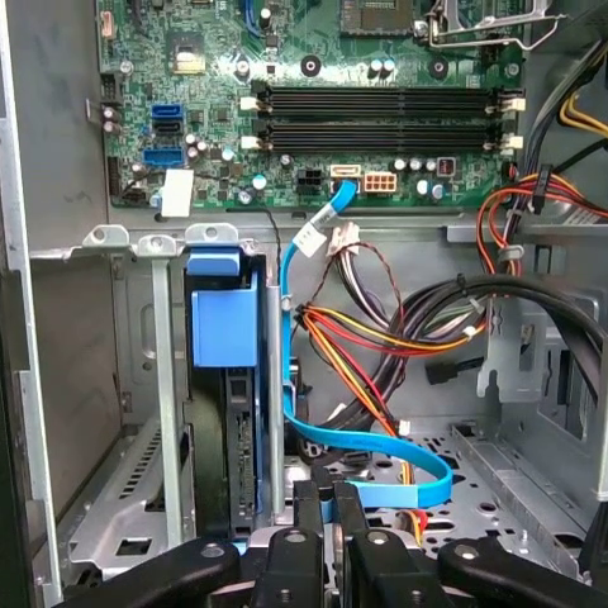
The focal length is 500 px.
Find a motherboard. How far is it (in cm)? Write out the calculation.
Position in the image: (278, 100)
Edge pixels: (100, 105), (521, 105)
Span in the image = 521 - 100 = 421 px
Actual span ≈ 23.5 cm
Depth = focal length × actual span / span in the image = 500 × 23.5 / 421 = 27.9 cm
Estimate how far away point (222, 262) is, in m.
0.158
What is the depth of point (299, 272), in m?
0.313
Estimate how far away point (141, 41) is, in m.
0.280
